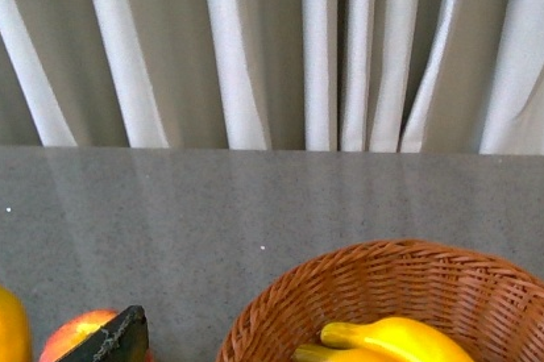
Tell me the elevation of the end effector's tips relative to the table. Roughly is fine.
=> 23 centimetres
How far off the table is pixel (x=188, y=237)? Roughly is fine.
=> 0 centimetres
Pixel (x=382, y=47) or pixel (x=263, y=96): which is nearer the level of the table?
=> pixel (x=263, y=96)
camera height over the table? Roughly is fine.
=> 31 centimetres
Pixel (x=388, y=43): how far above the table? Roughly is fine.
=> 14 centimetres
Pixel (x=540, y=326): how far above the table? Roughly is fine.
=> 5 centimetres
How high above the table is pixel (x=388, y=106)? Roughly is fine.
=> 7 centimetres
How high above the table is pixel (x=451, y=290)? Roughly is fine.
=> 4 centimetres
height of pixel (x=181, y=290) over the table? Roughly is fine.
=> 0 centimetres
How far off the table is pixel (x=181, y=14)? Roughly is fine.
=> 16 centimetres
